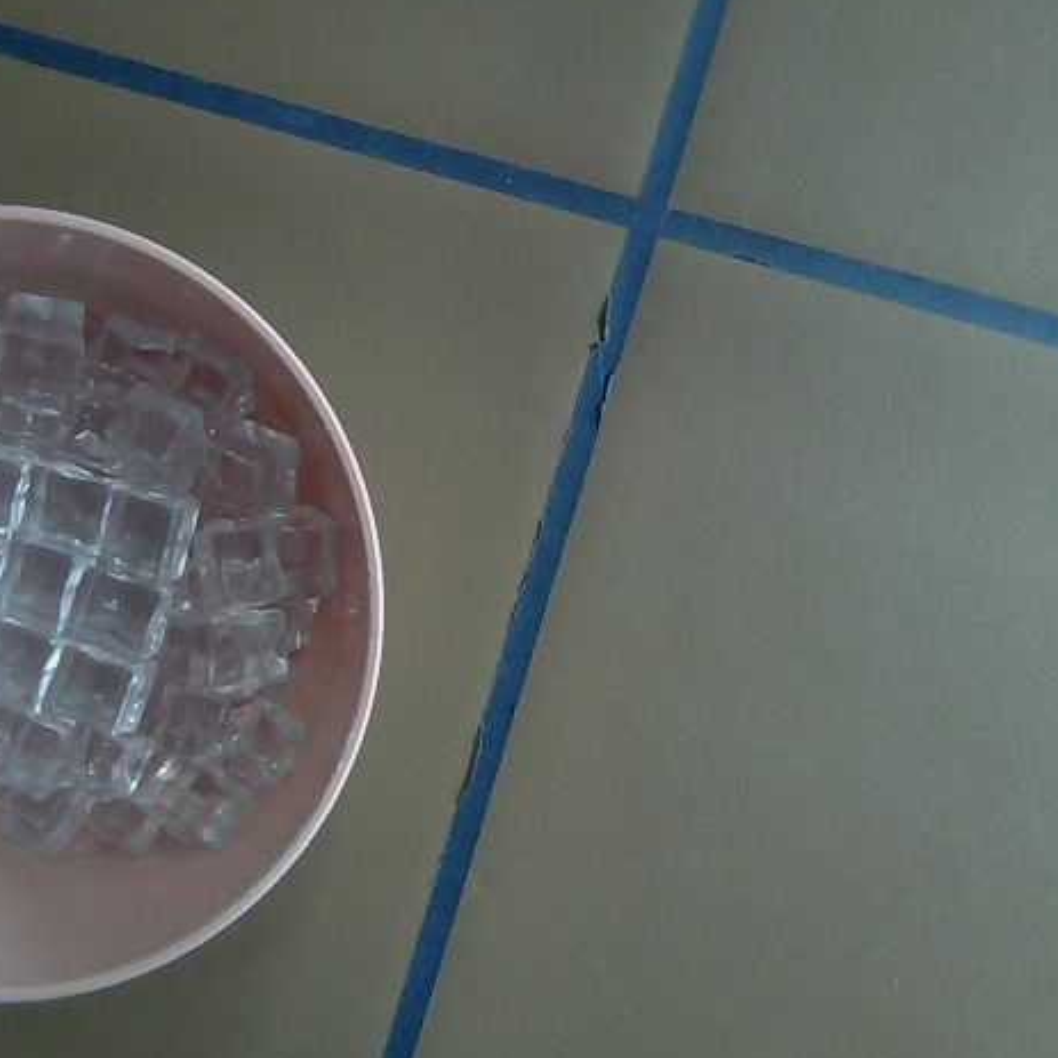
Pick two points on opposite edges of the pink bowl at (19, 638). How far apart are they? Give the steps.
Real size ≈ 20.2 cm
Endpoints: (19, 209), (19, 999)
Apparent size = 999 - 209 = 790 px
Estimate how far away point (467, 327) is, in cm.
35.3
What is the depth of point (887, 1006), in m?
0.35
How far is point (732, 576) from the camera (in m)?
0.35
